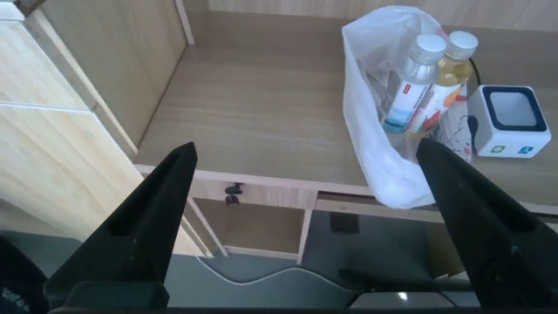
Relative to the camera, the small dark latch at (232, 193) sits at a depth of 51.6 cm.
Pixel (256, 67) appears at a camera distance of 61.1 cm.
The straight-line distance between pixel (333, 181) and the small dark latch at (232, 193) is 17.7 cm.
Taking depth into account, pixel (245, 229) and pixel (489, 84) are 79.0 cm apart.
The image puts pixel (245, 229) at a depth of 101.2 cm.
